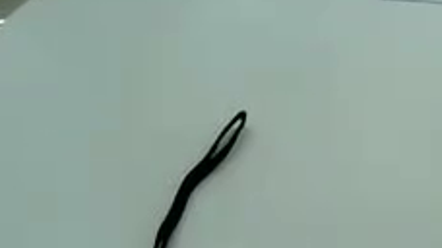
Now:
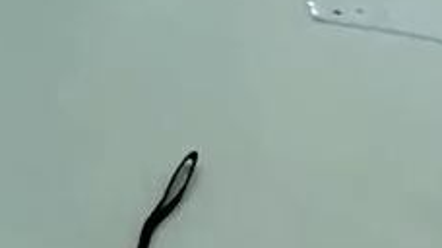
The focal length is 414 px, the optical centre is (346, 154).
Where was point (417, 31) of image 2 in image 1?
out of view
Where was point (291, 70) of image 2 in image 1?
[354, 48]
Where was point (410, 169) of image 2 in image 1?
out of view
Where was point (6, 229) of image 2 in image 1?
[53, 205]
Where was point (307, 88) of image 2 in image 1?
[370, 64]
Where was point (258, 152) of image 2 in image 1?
[312, 126]
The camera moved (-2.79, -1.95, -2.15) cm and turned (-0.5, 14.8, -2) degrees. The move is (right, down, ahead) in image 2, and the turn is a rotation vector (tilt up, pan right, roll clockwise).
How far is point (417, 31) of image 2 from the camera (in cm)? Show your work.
In image 1: out of view, so can't triangulate
Estimated depth ≈ 47.2 cm
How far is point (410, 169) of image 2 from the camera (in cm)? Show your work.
In image 1: out of view, so can't triangulate
Estimated depth ≈ 29.1 cm
